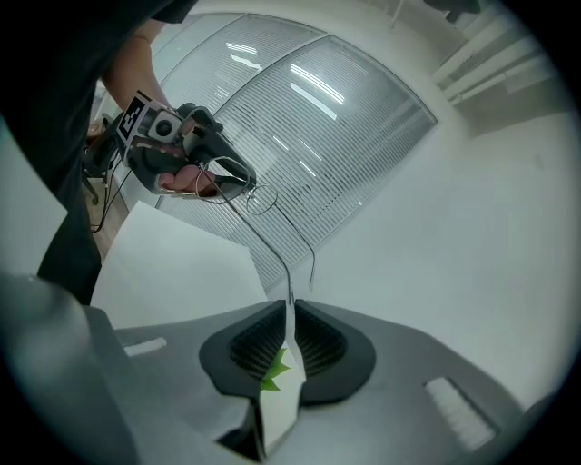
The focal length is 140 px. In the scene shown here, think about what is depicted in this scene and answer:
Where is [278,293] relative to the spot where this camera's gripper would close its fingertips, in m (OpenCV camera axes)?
(-0.065, 0.314, 0.663)

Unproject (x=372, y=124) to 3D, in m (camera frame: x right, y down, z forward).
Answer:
(0.494, -0.643, 0.631)

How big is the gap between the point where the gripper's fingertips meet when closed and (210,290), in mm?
458

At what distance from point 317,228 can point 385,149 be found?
2.140 ft

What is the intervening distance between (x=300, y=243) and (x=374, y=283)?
0.427 metres

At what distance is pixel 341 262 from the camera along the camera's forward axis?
27.90 inches

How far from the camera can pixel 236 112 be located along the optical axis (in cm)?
64.1

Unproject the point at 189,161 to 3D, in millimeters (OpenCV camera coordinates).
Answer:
(-119, -83, 130)

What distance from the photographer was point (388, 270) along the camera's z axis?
54.1cm

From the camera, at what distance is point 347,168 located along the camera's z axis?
0.706 metres

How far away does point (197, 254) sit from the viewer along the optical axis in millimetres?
484

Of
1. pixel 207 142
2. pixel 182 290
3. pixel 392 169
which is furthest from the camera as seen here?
pixel 392 169

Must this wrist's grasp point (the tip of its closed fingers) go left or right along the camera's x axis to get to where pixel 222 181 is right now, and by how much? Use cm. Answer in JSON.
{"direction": "left", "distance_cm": 6.7}

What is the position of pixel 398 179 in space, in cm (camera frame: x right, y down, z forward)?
(61.8, -29.8, 63.6)

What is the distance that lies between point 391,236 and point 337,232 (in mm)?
307

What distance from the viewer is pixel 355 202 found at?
2.415ft

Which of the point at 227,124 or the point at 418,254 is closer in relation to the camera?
the point at 418,254

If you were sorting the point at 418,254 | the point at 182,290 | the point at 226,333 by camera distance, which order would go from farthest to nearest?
the point at 418,254
the point at 182,290
the point at 226,333

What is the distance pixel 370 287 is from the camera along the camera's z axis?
0.553m

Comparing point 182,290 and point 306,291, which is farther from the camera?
point 306,291

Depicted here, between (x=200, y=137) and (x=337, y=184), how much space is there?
722 millimetres

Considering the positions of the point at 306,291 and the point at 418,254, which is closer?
the point at 418,254

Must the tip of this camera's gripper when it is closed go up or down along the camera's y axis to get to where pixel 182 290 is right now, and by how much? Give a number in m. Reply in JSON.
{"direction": "down", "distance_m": 0.131}

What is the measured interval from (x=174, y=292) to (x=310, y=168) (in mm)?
806

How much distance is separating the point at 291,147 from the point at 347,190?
0.391 meters

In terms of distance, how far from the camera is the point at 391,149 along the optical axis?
66.3 cm

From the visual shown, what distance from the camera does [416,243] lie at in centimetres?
50.0
